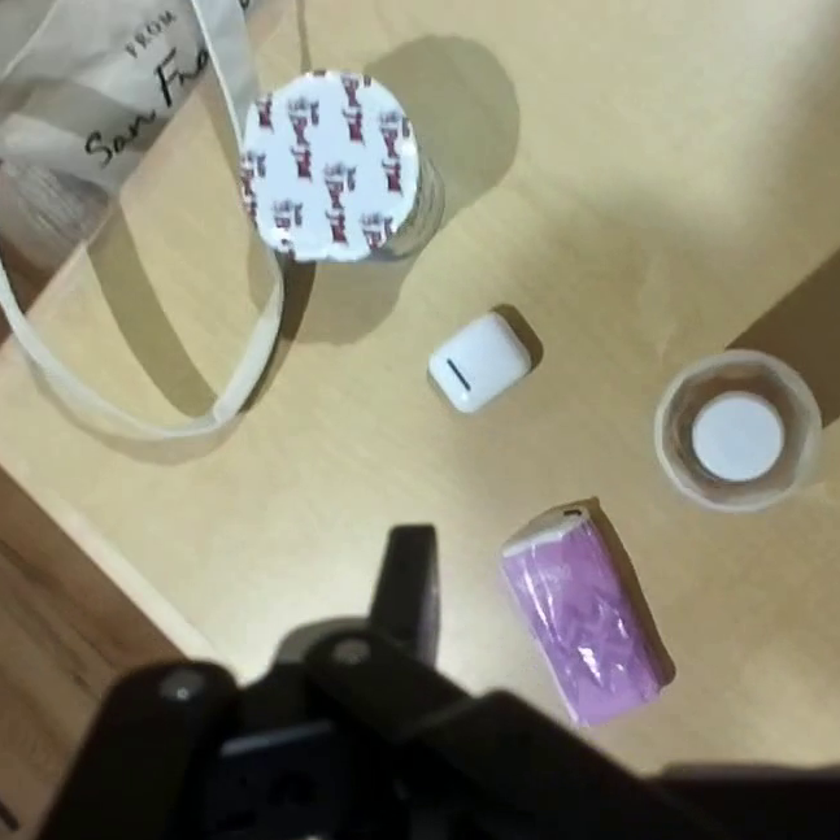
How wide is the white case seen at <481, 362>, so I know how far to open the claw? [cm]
5.2
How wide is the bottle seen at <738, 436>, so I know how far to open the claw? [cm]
6.5
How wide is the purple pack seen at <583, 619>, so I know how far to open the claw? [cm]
6.7
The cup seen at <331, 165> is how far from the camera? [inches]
19.0
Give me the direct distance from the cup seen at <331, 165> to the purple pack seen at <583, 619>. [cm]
27.8
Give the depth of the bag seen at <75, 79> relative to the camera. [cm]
58.9
